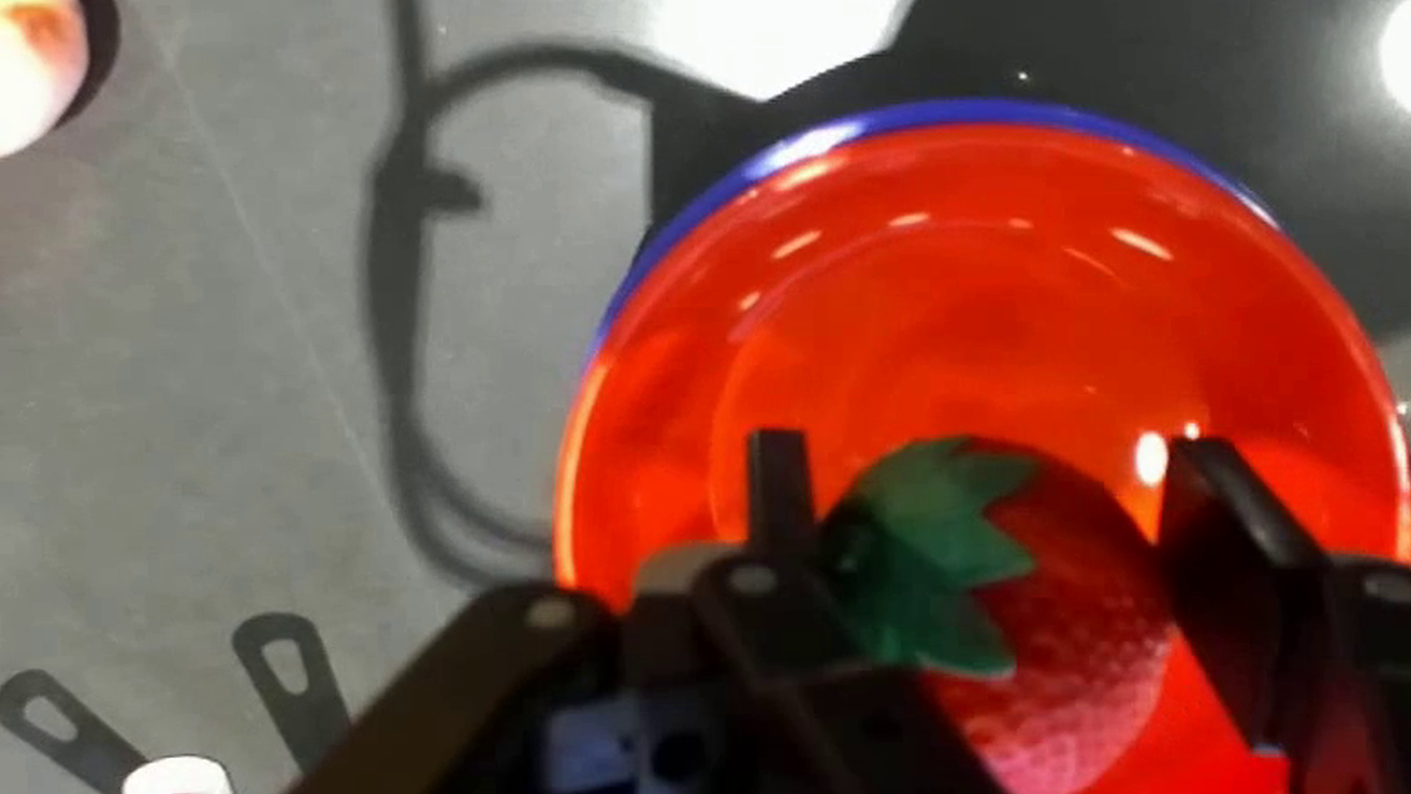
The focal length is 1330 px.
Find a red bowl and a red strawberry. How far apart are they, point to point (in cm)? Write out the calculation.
Red bowl: pixel (865, 337), depth ≈ 25.9 cm
Red strawberry: pixel (1055, 644), depth ≈ 15.1 cm
Difference across the image ≈ 4.1 cm
Depth difference = 25.9 - 15.1 = 10.8 cm
Straight-line distance = √(difference across the image² + depth difference²) = √(4.1² + 10.8²) = 11.6 cm
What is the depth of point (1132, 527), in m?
0.17
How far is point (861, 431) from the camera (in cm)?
26.5
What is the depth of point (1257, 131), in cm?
25.1
